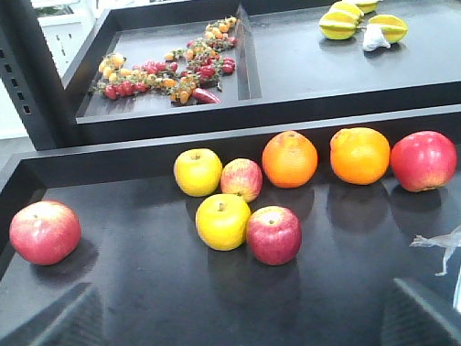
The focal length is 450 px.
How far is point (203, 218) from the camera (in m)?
0.634
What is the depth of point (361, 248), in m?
0.636
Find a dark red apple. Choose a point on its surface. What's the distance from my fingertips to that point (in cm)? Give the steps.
Where the fingertips would meet: at (245, 309), depth ≈ 12.0 cm
Dark red apple: at (45, 230), depth ≈ 62.7 cm
Ahead = object depth − fingertip depth = 62.7 − 12.0 = 50.7 cm
Right of the fingertips ≈ -27.5 cm
Down from the fingertips ≈ 1.6 cm
Distance = √(ahead² + right² + down²) = √(50.7² + (-27.5)² + 1.6²) = 57.7 cm
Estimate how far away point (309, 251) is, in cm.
64.1
